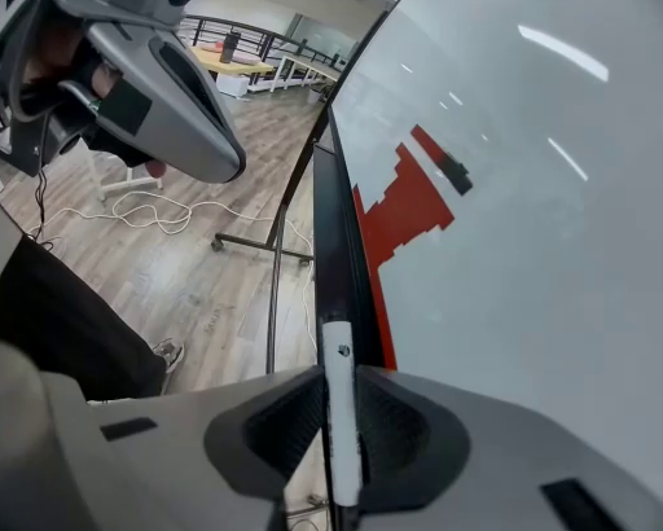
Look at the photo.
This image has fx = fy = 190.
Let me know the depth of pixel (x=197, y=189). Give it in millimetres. Approx. 1044 mm.
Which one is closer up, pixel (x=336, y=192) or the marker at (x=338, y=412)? The marker at (x=338, y=412).
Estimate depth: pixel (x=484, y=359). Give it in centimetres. Approx. 7 cm.
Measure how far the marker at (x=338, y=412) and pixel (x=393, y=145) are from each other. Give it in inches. Approx. 9 in.
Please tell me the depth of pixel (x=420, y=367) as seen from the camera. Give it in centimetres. Approx. 10 cm.
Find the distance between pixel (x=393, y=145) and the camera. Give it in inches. Approx. 7 in.
